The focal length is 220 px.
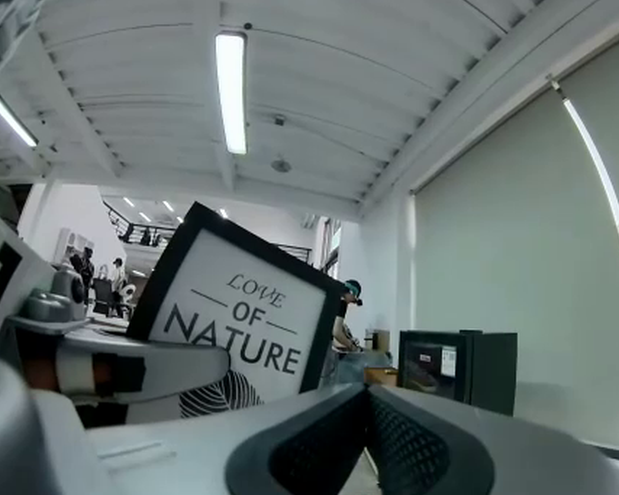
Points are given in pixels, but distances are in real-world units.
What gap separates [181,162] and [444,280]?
11.608 feet

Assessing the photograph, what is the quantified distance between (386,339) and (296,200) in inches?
89.82

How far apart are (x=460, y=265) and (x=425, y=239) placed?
0.574 m

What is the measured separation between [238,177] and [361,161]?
1.753 m

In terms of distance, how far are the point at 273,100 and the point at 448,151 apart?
1632 millimetres

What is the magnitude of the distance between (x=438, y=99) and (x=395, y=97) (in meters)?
0.378

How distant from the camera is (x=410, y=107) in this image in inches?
66.80

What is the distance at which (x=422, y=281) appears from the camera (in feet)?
6.052

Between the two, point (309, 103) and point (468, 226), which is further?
point (309, 103)

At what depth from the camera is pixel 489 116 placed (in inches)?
46.08

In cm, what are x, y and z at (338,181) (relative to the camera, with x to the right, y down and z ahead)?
(37.4, -91.3, 299.3)

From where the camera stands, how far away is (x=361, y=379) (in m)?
1.621

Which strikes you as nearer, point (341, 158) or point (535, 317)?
point (535, 317)

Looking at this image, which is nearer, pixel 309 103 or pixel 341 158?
pixel 309 103

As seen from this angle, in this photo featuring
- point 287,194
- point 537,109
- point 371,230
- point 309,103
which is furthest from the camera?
point 287,194

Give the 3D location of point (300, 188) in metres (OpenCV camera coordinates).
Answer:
(-0.143, -0.870, 3.310)

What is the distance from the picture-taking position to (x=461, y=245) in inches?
56.36

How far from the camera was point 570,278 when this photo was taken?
0.579 metres

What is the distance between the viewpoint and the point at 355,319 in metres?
2.767

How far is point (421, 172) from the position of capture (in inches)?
78.03

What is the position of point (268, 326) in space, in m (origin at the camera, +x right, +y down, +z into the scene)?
(-0.035, 0.064, 0.177)

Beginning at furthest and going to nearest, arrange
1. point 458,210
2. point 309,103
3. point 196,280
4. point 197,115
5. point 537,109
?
1. point 197,115
2. point 309,103
3. point 458,210
4. point 537,109
5. point 196,280

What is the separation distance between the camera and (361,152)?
7.825 feet
